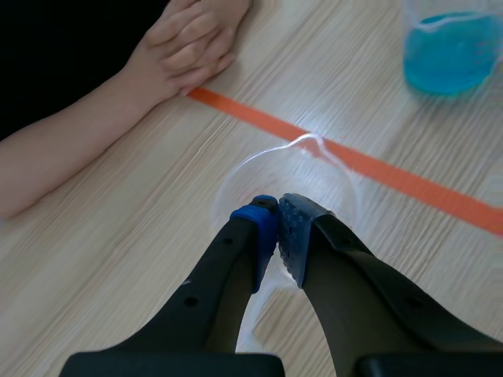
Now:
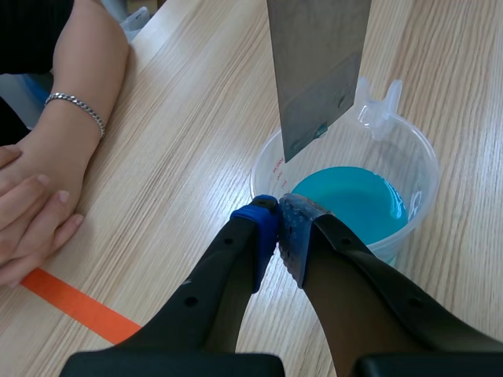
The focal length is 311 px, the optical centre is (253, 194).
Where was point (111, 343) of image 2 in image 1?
[255, 127]
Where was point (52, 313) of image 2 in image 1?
[211, 111]
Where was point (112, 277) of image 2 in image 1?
[257, 92]
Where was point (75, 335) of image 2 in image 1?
[229, 123]
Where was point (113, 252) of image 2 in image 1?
[258, 78]
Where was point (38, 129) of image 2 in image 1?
out of view
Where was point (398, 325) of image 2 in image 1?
on the gripper
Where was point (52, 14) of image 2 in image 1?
out of view
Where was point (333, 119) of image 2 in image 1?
out of view
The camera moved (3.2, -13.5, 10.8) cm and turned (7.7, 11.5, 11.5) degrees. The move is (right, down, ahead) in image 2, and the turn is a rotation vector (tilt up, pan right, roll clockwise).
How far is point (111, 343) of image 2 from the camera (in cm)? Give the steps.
In image 1: (255, 127)
Lens distortion: small
With the camera's turn undone = (255, 127) rotated by (-7.7, -11.5, -11.5) degrees = (183, 176)
Disparity in y = 176 − 343 = -167 px
Pixels from centre = 176 − 194 = -18 px
Depth = (focal length × move down − pixels from centre × move ahead) / disparity = (311 × (-13.5) − (-18) × 10.8) / (-167) = (-4198.5 − (-194.4)) / (-167) = -4004.1 / (-167) = 24.0 cm
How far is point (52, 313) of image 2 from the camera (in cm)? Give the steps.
In image 1: (211, 111)
Lens distortion: small
With the camera's turn undone = (211, 111) rotated by (-7.7, -11.5, -11.5) degrees = (135, 168)
Disparity in y = 168 − 313 = -145 px
Pixels from centre = 168 − 194 = -26 px
Depth = (focal length × move down − pixels from centre × move ahead) / disparity = (311 × (-13.5) − (-26) × 10.8) / (-145) = (-4198.5 − (-280.8)) / (-145) = -3917.7 / (-145) = 27.0 cm
